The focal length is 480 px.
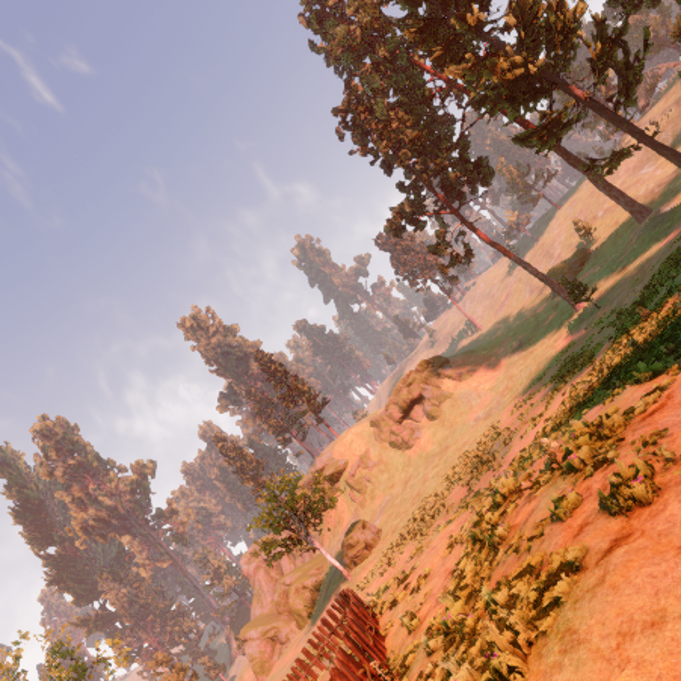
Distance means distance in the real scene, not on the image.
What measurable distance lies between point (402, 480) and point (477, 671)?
42.9m

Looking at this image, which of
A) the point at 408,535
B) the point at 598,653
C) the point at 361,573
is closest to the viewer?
the point at 598,653

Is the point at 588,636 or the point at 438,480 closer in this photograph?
the point at 588,636

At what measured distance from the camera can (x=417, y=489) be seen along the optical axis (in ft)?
134

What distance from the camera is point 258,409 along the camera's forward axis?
74.4 metres

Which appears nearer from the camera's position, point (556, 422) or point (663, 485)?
point (663, 485)

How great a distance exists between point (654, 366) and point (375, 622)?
9.81 m

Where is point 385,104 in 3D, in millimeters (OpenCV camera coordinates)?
(4431, -21731, 45422)

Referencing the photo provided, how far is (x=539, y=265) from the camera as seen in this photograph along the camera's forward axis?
69154mm

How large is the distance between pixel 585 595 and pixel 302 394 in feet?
199

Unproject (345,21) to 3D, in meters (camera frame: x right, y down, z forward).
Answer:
(0.78, -33.69, 52.73)

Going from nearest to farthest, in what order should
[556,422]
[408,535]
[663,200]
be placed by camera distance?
1. [556,422]
2. [408,535]
3. [663,200]

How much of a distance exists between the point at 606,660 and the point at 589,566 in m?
1.39

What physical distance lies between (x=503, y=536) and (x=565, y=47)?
1528 inches

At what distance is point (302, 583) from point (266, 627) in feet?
20.7

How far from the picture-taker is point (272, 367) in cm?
6624

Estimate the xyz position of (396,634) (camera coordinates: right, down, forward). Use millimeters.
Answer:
(1409, 7239, 11507)

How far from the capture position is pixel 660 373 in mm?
10631

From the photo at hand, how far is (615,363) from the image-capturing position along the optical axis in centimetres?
1934

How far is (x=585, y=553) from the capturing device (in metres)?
5.59

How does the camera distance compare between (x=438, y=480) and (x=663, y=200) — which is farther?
(x=663, y=200)

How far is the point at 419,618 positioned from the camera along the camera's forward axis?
35.8 ft

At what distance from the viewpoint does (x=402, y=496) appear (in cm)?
4383
